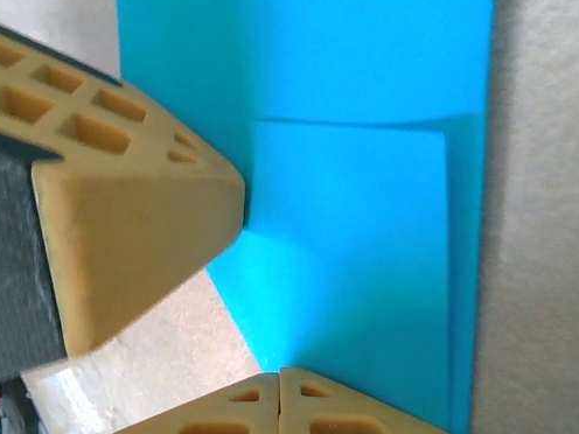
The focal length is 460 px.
The surface at (379, 182): less than 29 mm from camera? Yes or no?
=> No.
How far does the paper @ (376, 54) sit from the surface at (379, 182)? (Unit: mm)
=> About 18 mm.
Give the depth of the paper @ (376, 54) relative to the camera. (Unit: mm)
=> The camera is 63 mm from the paper @ (376, 54).
Which is closer to where the photo was taken from, the surface at (157, 114) or the surface at (11, 314)?
=> It's the surface at (11, 314).
closest to cam between the surface at (211, 124) and the surface at (19, 258)?
=> The surface at (19, 258) is the nearer one.
Please determine how far apart the surface at (295, 293) and the surface at (19, 258) are. (Unit: mm)
=> Looks like 46 mm.
From the camera, how far is the surface at (344, 307)? (Unit: mm)
=> Estimated at 77 mm.
Say whether the surface at (295, 293) is located less than 200 mm from the camera that shot this. Yes or no?
=> Yes.
